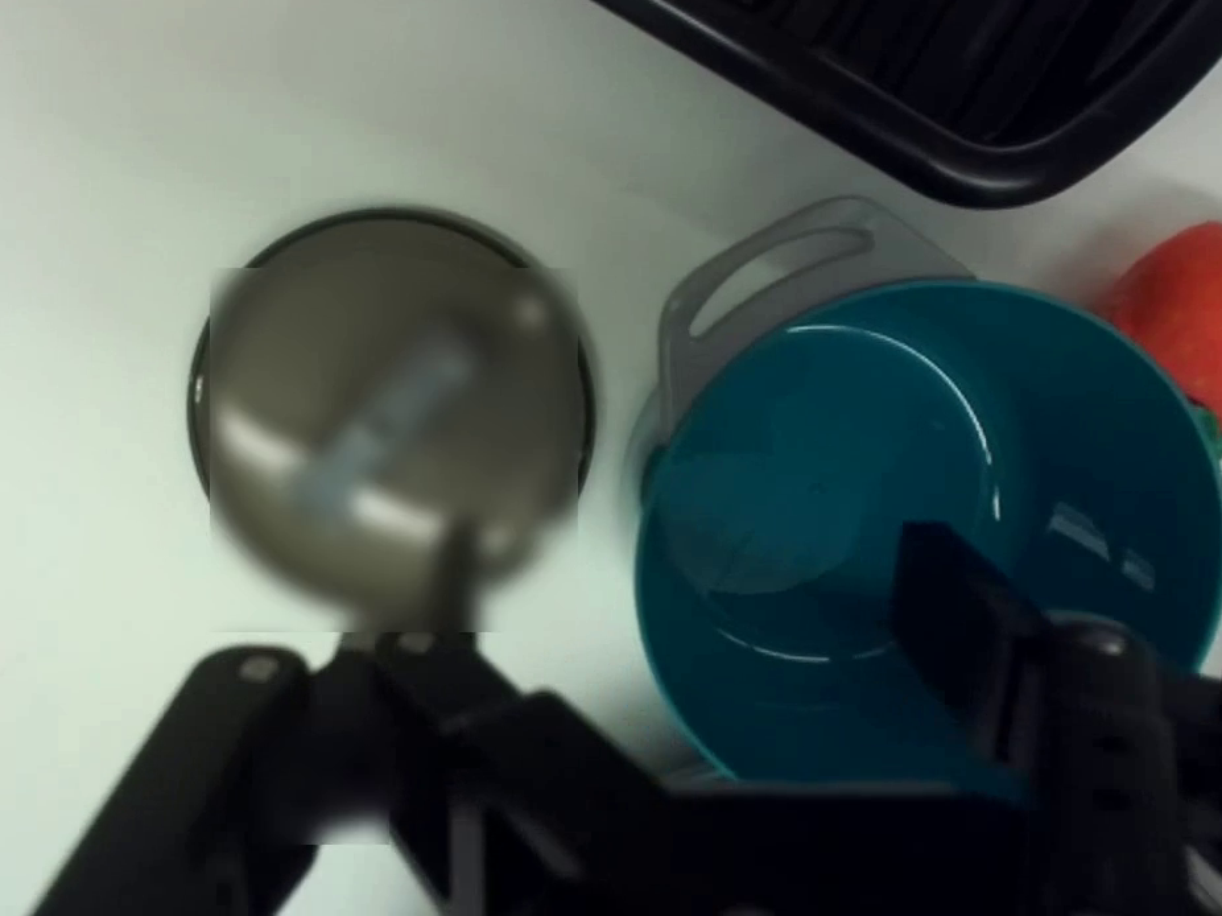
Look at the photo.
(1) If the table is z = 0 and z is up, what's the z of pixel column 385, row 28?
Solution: 0 mm
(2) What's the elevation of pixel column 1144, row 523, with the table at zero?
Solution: 64 mm
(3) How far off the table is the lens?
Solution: 267 mm
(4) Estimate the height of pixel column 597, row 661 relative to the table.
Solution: 0 mm
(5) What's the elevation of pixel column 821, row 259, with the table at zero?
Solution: 78 mm
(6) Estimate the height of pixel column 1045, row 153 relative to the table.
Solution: 29 mm
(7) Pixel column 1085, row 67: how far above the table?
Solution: 15 mm
